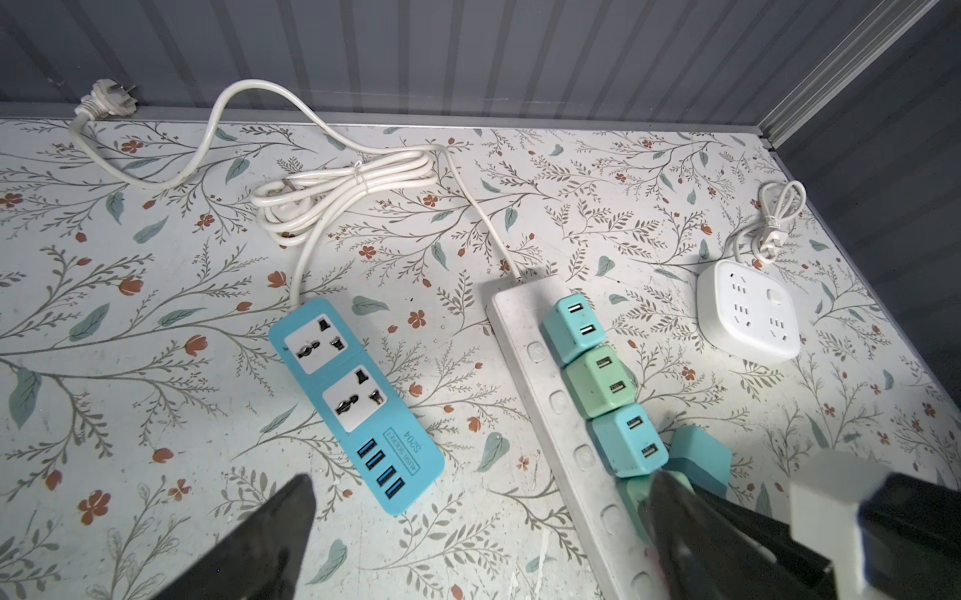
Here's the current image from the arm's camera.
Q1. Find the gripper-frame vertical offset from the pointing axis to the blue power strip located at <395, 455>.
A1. Down 10.7 cm.

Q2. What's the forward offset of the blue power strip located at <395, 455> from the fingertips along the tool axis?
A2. 10.4 cm.

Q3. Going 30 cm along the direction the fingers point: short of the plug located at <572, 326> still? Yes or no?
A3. No.

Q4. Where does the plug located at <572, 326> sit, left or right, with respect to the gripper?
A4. Right.

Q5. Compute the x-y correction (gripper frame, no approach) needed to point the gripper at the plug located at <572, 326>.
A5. Right 7.0 cm / down 4.1 cm.

